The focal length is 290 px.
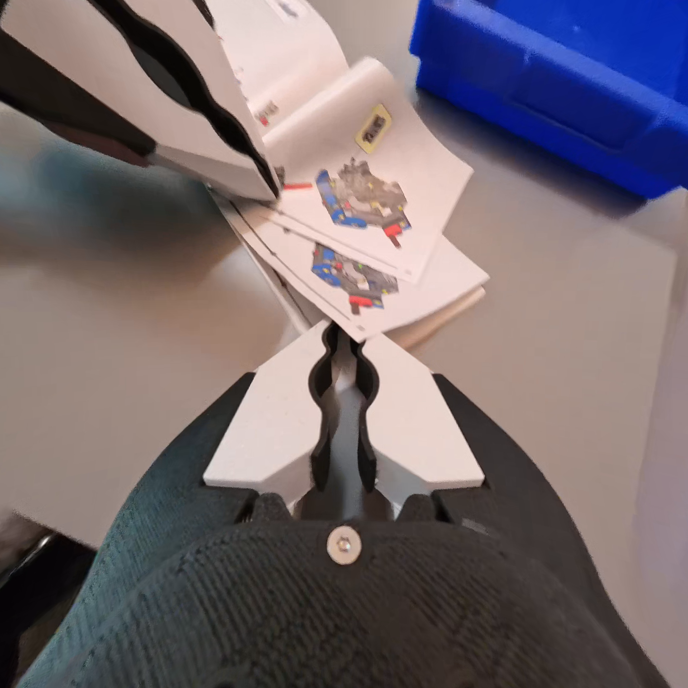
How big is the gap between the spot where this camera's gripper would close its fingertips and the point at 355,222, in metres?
0.06

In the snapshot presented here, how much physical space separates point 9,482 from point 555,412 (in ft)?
0.86

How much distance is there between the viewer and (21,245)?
0.475 ft

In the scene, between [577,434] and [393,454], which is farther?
[577,434]

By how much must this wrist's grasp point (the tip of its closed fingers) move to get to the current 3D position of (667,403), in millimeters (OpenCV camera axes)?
(190, 49, 17)

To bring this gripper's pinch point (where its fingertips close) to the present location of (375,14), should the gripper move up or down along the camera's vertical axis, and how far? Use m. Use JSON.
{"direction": "up", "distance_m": 0.229}

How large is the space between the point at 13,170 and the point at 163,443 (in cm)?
16.7

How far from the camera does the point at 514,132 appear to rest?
0.20 metres

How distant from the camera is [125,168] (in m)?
0.16

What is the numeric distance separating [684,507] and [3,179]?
40.5 cm

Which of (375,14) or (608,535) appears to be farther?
(375,14)

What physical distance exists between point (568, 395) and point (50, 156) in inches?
12.43

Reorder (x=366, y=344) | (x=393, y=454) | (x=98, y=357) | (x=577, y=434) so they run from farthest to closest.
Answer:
(x=577, y=434), (x=98, y=357), (x=366, y=344), (x=393, y=454)

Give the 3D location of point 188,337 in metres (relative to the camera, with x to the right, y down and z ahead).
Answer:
(-0.078, -0.003, 0.145)

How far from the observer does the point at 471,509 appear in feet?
0.19

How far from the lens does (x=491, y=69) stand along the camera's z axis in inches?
6.43

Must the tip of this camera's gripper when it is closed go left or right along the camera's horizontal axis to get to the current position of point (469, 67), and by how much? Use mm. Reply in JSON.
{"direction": "right", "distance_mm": 73}

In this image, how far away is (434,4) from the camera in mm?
149

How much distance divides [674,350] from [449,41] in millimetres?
226

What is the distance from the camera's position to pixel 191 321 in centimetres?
14.7

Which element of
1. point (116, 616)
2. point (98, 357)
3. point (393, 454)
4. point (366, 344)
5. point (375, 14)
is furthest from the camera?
point (375, 14)

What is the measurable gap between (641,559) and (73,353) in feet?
0.98

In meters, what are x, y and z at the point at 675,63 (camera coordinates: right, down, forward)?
(0.273, -0.231, 0.238)

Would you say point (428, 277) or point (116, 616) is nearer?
point (116, 616)

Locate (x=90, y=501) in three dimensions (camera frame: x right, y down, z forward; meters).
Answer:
(-0.110, 0.068, 0.125)

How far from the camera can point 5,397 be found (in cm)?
12.9

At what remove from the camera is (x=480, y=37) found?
15.3 cm
